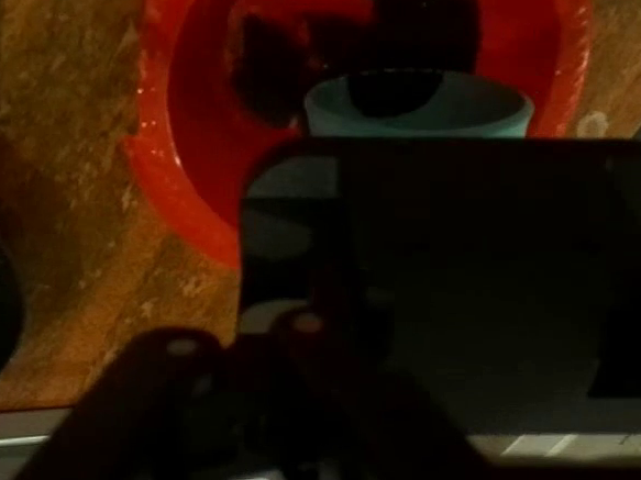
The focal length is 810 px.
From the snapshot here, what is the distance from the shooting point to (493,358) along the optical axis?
152 millimetres

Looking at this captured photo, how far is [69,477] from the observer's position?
9.2 cm

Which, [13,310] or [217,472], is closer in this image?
[217,472]

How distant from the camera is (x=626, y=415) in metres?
0.156

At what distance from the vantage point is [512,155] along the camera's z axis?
166 mm

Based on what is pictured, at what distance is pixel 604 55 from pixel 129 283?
206 millimetres

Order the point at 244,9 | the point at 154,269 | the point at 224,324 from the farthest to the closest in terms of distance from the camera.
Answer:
the point at 224,324 > the point at 154,269 > the point at 244,9

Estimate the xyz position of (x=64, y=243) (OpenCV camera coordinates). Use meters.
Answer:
(-0.093, 0.001, 0.295)

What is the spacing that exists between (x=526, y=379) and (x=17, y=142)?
19.0 cm

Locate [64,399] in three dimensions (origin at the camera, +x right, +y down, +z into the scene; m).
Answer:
(-0.106, 0.066, 0.340)

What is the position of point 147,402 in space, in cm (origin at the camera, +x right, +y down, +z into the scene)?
(-2.2, 2.1, 10.5)

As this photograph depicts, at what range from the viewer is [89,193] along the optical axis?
28.6 cm

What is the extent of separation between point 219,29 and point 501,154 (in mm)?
127

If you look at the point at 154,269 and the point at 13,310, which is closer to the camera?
the point at 13,310

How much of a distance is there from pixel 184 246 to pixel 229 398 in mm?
199

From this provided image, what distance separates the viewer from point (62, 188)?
0.282 metres

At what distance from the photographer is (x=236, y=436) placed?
0.119 meters

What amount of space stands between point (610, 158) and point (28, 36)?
17.9cm

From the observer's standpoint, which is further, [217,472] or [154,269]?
[154,269]

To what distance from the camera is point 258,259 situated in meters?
0.170

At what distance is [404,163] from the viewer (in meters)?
0.164

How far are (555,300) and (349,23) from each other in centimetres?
15.0

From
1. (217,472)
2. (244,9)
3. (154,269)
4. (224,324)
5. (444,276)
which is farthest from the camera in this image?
(224,324)
